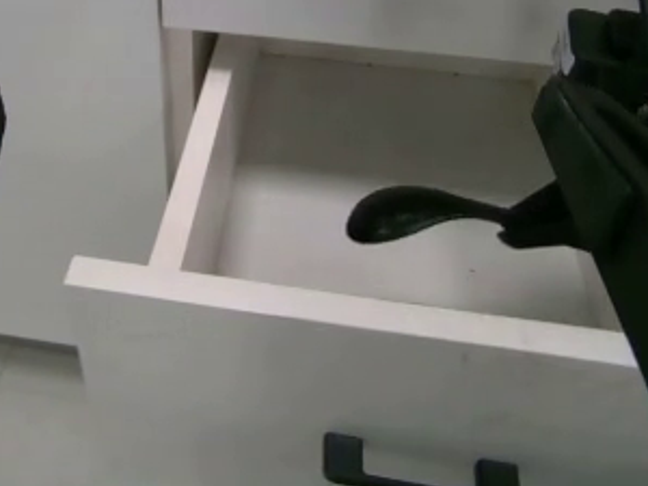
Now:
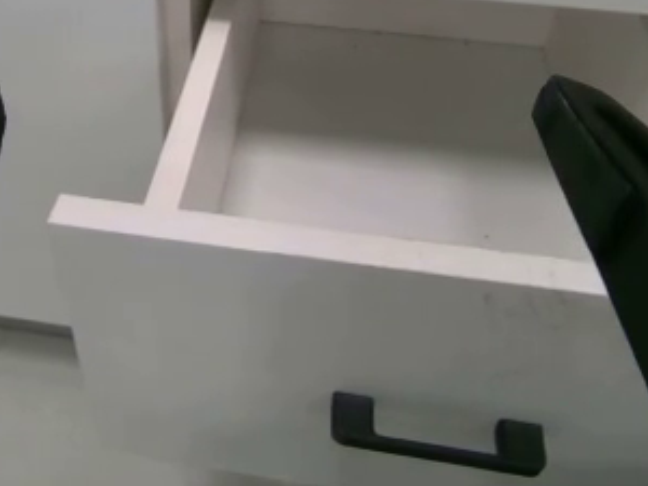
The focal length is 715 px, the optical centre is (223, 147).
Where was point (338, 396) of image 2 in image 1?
[329, 437]
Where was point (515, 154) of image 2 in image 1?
[501, 192]
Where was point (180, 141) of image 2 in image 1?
[182, 195]
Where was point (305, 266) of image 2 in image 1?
[297, 331]
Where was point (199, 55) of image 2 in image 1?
[201, 107]
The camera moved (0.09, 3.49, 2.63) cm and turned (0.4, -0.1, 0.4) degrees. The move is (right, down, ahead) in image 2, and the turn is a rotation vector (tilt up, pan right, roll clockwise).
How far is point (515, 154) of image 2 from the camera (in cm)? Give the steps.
Same point in image 1: (501, 192)
Lens distortion: small
Without the rotation = (501, 192) rotated by (-0.4, 0.1, -0.4) degrees = (503, 195)
Parallax in y = 195 - 154 = 41 px
Pixels from centre = 195 - 147 = 48 px
Depth = (focal length * move down - pixels from centre * move ahead) / parallax = (715 * 3.49 - 48 * 2.63) / 41 = (2495.35 - 126.24) / 41 = 2369.11 / 41 = 57.8 cm
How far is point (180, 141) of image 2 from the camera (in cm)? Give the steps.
Same point in image 1: (182, 195)
Lens distortion: small
Without the rotation = (182, 195) rotated by (-0.4, 0.1, -0.4) degrees = (184, 200)
Parallax in y = 200 - 141 = 59 px
Pixels from centre = 200 - 147 = 53 px
Depth = (focal length * move down - pixels from centre * move ahead) / parallax = (715 * 3.49 - 53 * 2.63) / 59 = (2495.35 - 139.39) / 59 = 2355.96 / 59 = 39.9 cm
